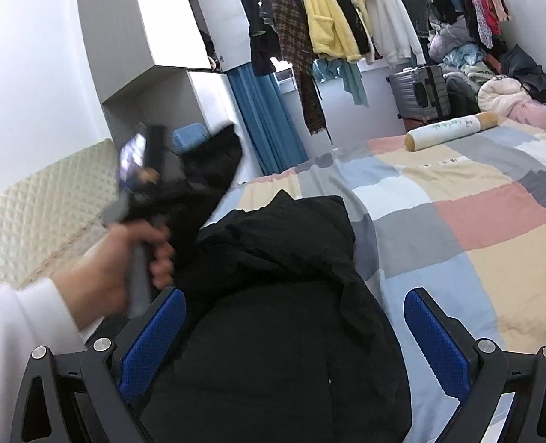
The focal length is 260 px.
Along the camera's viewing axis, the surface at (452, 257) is 12.7 in out.
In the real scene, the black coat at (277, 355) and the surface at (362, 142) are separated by 36.3 in, point to point.
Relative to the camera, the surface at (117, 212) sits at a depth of 9.2 in.
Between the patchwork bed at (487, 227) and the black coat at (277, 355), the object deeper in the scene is the patchwork bed.
